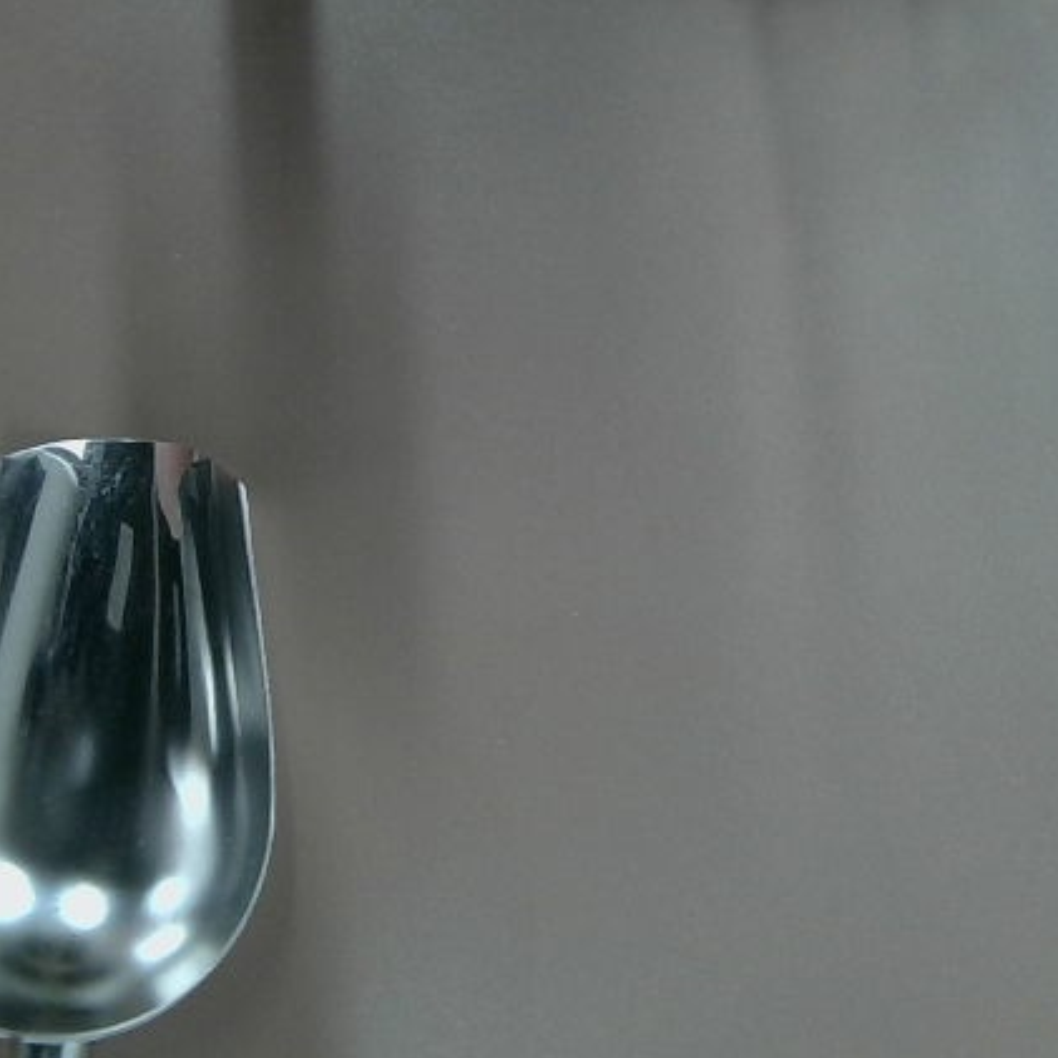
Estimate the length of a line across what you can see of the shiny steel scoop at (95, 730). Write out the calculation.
True size ≈ 14.6 cm
Edges: (2, 1034), (183, 448)
Size in the image = sqrt((183 - 2)^2 + (1034 - 448)^2) = 613 px
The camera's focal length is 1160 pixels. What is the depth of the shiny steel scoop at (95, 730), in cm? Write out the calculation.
Distance = focal length * true size / size in the image = 1160 * 14.6 / 613 = 27.6 cm
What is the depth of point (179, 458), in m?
0.306
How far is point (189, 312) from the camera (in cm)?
32.0
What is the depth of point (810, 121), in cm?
32.2
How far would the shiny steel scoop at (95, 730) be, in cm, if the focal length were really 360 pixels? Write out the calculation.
Distance = focal length * true size / size in the image = 360 * 14.6 / 613 = 8.6 cm
